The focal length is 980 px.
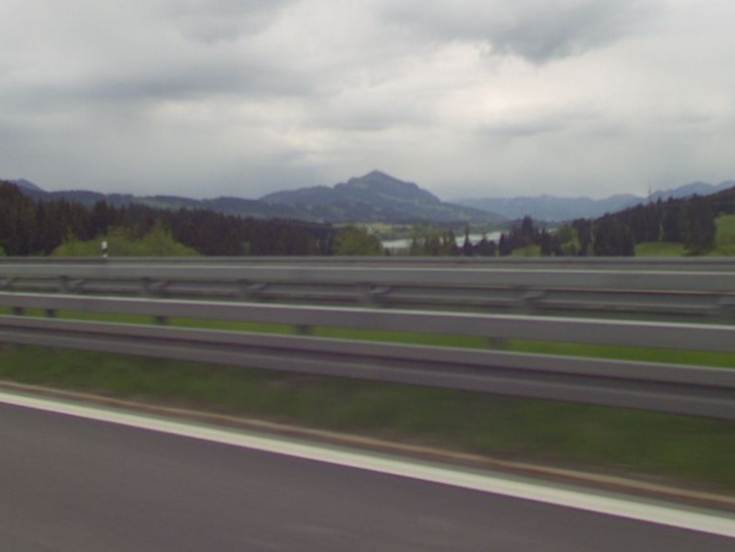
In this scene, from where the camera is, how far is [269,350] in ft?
28.0

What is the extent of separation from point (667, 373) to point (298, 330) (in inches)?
121

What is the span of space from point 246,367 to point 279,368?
1.45 feet

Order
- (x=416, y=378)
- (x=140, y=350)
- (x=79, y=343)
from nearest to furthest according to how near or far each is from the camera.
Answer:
(x=416, y=378)
(x=140, y=350)
(x=79, y=343)

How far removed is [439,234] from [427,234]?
443 mm

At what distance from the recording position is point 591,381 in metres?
6.72

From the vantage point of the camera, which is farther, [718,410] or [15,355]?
[15,355]

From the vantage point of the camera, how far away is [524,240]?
33890mm

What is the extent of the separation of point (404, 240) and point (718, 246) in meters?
10.8

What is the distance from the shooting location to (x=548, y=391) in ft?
22.5

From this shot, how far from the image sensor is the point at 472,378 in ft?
23.9

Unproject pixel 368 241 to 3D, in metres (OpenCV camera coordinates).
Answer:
(0.00, -1.35, 38.62)

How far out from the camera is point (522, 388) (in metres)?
6.92

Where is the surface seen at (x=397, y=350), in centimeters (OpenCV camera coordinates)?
(24, 60, 832)

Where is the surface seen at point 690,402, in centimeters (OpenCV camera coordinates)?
(200, 76, 627)

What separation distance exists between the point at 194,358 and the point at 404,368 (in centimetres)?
241

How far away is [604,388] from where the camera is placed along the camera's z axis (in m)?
6.69

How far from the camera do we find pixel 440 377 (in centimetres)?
742

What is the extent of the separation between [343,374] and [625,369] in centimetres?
224

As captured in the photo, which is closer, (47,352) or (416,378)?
(416,378)

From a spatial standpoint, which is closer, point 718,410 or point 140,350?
point 718,410

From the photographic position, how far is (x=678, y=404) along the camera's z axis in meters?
6.33

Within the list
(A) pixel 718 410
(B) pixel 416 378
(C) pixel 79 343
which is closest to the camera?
(A) pixel 718 410
